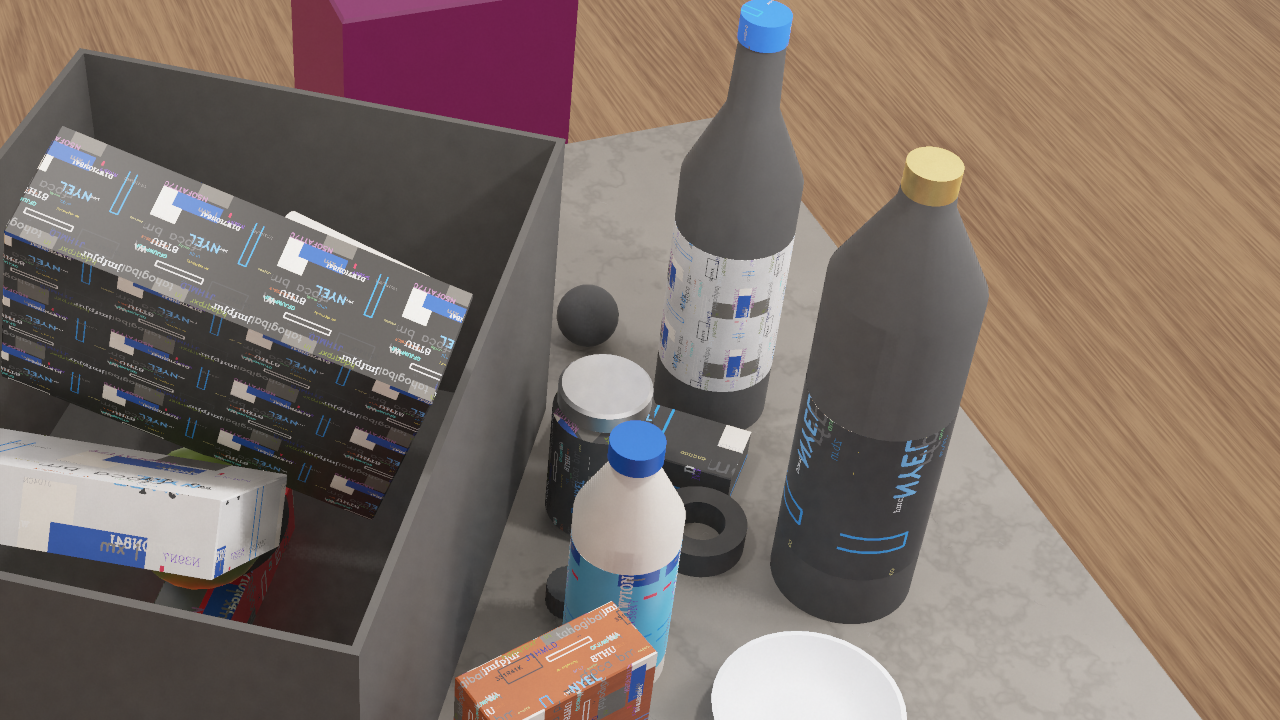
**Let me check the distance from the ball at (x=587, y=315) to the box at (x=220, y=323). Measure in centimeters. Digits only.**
43.8

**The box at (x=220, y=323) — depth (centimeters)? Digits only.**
87.4

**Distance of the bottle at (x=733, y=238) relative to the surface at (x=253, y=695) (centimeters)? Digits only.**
43.5

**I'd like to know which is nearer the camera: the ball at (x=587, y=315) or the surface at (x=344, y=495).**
surface at (x=344, y=495)

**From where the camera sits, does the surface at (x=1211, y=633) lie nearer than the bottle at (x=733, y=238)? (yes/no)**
No

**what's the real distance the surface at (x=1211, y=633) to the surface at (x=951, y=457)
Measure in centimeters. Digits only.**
119.8

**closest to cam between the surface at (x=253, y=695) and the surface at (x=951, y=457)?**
surface at (x=253, y=695)

